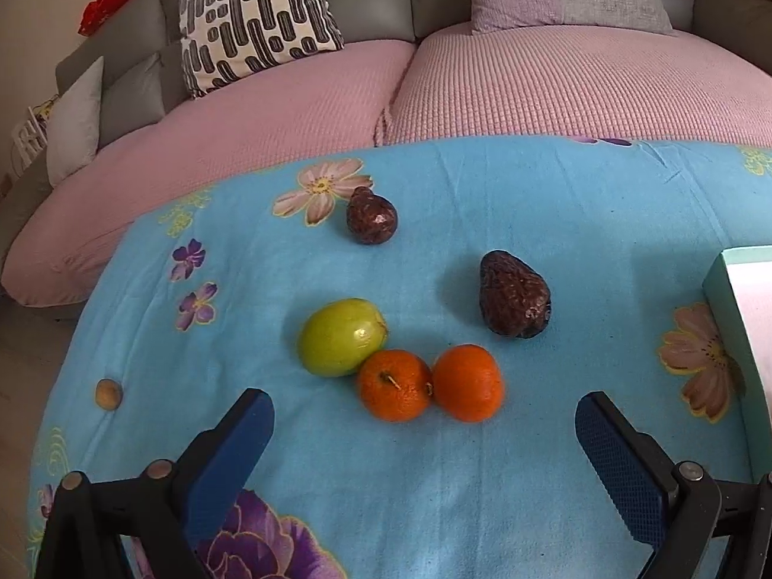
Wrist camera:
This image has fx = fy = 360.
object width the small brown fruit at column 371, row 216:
1.4 inches
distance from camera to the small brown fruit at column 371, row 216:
9.0 inches
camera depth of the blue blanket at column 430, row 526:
5.4 inches
